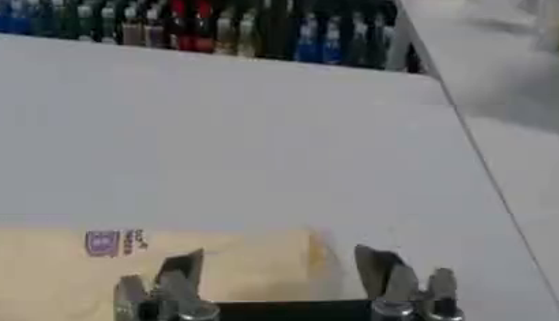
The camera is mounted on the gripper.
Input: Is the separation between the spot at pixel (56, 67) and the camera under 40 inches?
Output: Yes.
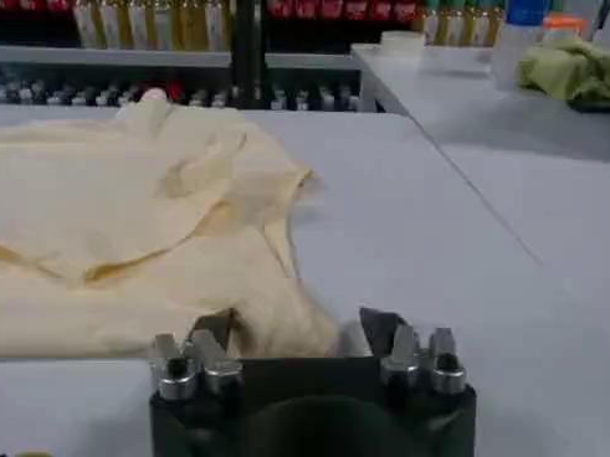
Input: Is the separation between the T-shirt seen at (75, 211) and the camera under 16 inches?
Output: Yes.
